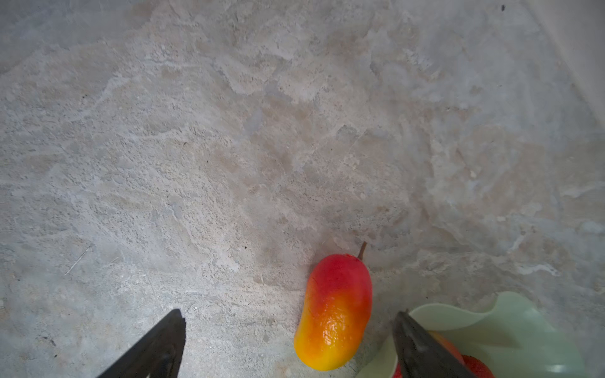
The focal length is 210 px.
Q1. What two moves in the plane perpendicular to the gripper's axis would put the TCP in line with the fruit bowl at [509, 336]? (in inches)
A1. 6.6 inches to the right; 3.2 inches down

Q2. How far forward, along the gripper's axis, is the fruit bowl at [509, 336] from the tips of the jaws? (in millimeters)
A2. about 43 millimeters

